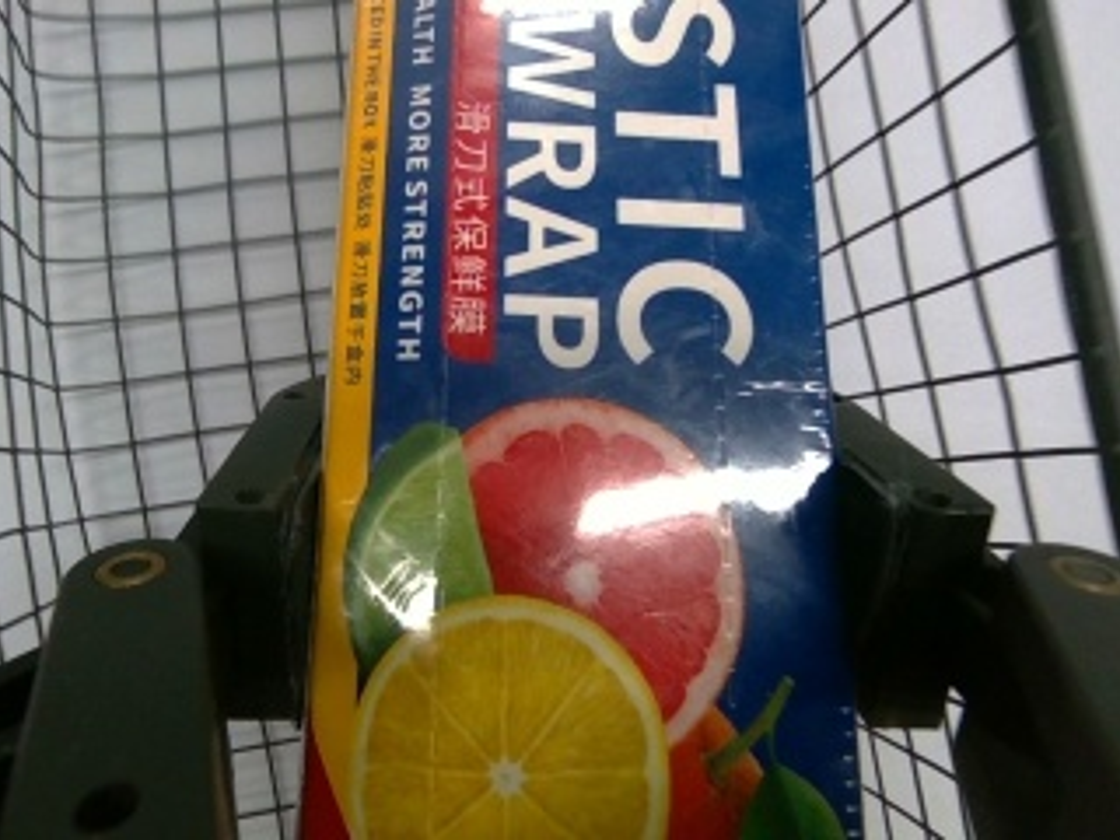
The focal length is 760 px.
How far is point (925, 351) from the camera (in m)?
0.18
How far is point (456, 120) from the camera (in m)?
0.09
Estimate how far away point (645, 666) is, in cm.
7.6
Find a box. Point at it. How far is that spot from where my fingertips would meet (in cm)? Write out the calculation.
Where the fingertips would meet: at (544, 434), depth: about 11.2 cm
Box: at (582, 684), depth: about 7.5 cm
Forward = object depth - fingertip depth = 7.5 - 11.2 = -3.7 cm
Right of the fingertips: about 0.1 cm
Down from the fingertips: about 2.4 cm
Straight-line distance = sqrt(forward^2 + right^2 + down^2) = sqrt((-3.7)^2 + 0.1^2 + 2.4^2) = 4.4 cm
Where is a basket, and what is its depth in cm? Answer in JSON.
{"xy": [75, 148], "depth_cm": 16.7}
